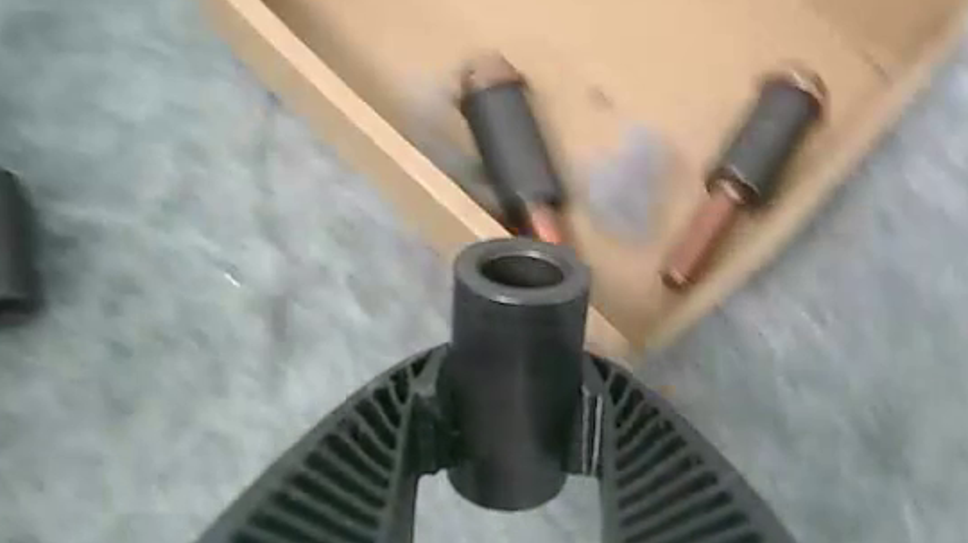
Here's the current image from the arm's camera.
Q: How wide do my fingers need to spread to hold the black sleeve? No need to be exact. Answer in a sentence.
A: For the black sleeve, the width is 2cm.
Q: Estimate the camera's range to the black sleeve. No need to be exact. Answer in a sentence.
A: The distance from the camera to the black sleeve is 11cm.
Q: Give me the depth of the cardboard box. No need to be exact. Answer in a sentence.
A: In camera coordinates, the cardboard box has a depth of 19cm.
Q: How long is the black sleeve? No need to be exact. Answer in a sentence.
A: Judging from the image, the black sleeve is about 4cm long.
